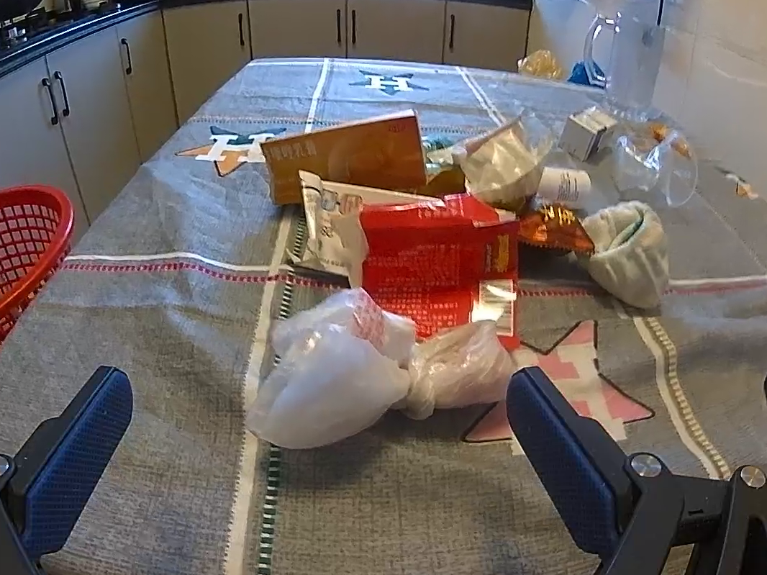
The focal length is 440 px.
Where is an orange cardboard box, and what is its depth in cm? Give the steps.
Pixel: (380, 150)
Endpoints: (269, 179), (421, 147)
Span in the image = √((421 − 269)² + (179 − 147)²) = 155 px
Actual span ≈ 9.8 cm
Depth = focal length × actual span ÷ span in the image = 440 × 9.8 ÷ 155 = 27.8 cm
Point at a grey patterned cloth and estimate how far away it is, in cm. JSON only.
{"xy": [404, 543], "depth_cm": 12.5}
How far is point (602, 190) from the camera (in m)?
0.34
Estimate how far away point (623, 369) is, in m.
0.18
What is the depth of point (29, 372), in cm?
18.1
